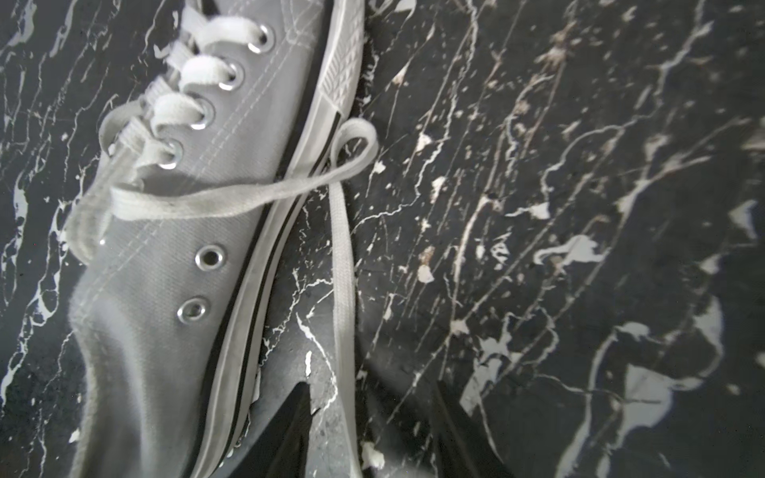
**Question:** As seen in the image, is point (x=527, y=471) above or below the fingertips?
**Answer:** below

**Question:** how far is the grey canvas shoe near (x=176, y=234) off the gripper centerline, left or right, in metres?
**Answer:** left 0.068

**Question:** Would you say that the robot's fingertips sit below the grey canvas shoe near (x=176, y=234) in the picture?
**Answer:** yes

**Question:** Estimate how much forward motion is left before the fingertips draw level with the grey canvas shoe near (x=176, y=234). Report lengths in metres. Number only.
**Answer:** 0.015

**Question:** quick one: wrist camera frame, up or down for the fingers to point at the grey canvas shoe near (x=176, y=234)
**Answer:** up

